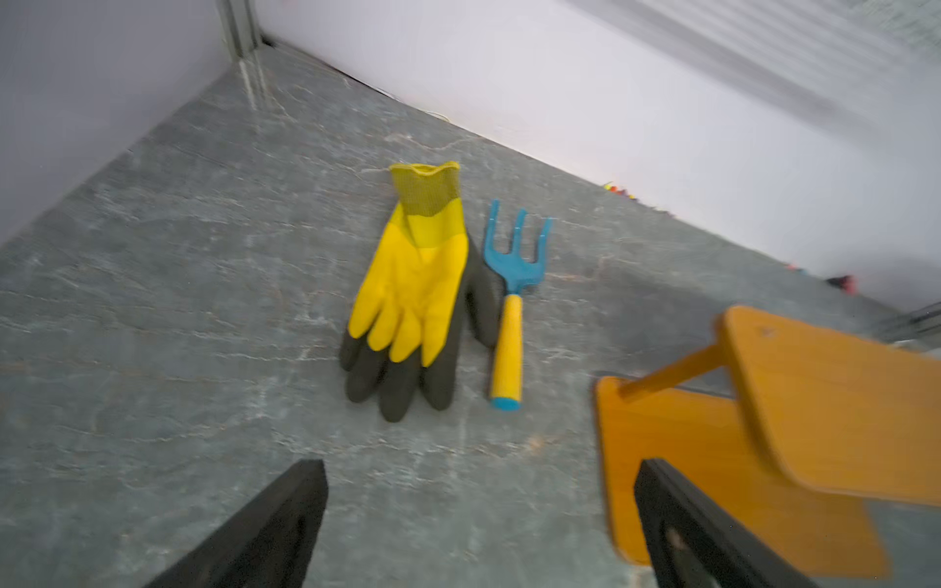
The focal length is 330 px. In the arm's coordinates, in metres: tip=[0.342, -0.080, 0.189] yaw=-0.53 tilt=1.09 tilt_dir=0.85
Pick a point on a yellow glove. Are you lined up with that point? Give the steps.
Yellow glove: at (426, 270)
Going straight down, the gripper lands at: (394, 506)
Offset right in the picture ≈ 0.005 m
Offset up in the picture ≈ 0.171 m
Picture right, in the arm's axes = (cos(yaw), sin(yaw)) = (cos(-0.53), sin(-0.53)) = (0.863, -0.506)
Picture up, in the arm's axes = (-sin(yaw), cos(yaw)) = (0.506, 0.863)
Move = offset right * picture right + offset up * picture up = 0.005 * (0.863, -0.506) + 0.171 * (0.506, 0.863) = (0.091, 0.145) m
Goal = tip + move = (0.342, -0.080) + (0.091, 0.145) = (0.433, 0.065) m
Length of the move = sqrt(0.091^2 + 0.145^2) = 0.171 m
Lined up (within 0.02 m)? 0.171 >= 0.02, so no
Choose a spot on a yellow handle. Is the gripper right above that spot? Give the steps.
Yellow handle: at (507, 360)
Going straight down, the gripper lands at: (394, 506)
Offset right in the picture ≈ 0.079 m
Offset up in the picture ≈ 0.098 m
Picture right, in the arm's axes = (cos(yaw), sin(yaw)) = (cos(-0.53), sin(-0.53)) = (0.863, -0.506)
Picture up, in the arm's axes = (-sin(yaw), cos(yaw)) = (0.506, 0.863)
Move = offset right * picture right + offset up * picture up = 0.079 * (0.863, -0.506) + 0.098 * (0.506, 0.863) = (0.118, 0.045) m
Goal = tip + move = (0.342, -0.080) + (0.118, 0.045) = (0.460, -0.035) m
Length of the move = sqrt(0.118^2 + 0.045^2) = 0.126 m
Lined up (within 0.02 m)? 0.126 >= 0.02, so no
